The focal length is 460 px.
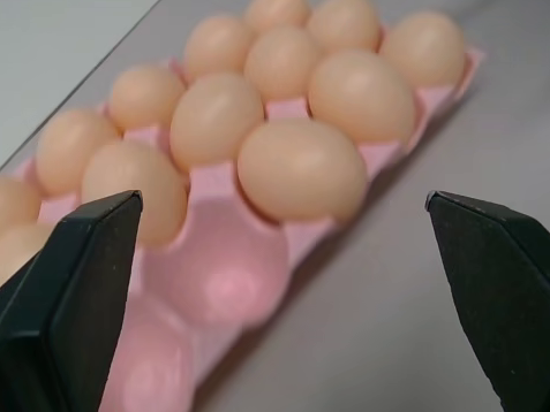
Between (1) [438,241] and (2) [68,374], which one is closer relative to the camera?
(2) [68,374]

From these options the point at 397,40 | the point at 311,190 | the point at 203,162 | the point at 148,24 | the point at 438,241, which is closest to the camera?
the point at 438,241

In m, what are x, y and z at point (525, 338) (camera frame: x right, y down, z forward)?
(0.039, 0.021, 0.074)

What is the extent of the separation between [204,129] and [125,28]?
0.692ft

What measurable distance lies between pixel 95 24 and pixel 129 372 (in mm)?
298

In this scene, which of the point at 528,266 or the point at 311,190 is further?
the point at 311,190

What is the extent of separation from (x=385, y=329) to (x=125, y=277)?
0.100 metres

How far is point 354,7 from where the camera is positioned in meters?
0.224

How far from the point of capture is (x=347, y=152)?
0.521 ft

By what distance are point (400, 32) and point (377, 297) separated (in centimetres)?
12.0

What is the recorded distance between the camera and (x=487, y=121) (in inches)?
8.53

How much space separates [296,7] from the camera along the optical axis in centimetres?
24.1

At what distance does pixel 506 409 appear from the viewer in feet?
0.256

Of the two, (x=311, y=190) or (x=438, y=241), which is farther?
(x=311, y=190)

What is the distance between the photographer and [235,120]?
0.176m

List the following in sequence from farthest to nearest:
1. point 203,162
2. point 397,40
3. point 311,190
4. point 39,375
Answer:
point 397,40, point 203,162, point 311,190, point 39,375

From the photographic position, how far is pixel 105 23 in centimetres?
34.3

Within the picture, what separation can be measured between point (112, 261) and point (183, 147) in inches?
3.91

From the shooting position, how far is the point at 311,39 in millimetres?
208

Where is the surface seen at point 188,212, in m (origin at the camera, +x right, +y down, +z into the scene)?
(-0.031, 0.002, 0.162)

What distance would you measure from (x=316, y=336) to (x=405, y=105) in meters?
0.093

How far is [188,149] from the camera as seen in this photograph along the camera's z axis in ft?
0.569

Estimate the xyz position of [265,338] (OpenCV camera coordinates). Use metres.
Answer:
(-0.004, 0.046, 0.160)
